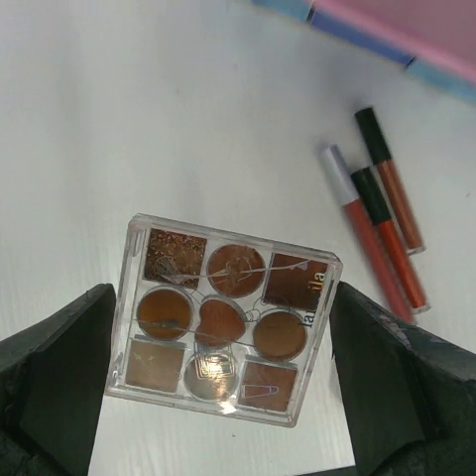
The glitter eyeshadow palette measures 0.068 m across.
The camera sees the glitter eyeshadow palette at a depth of 0.140 m.
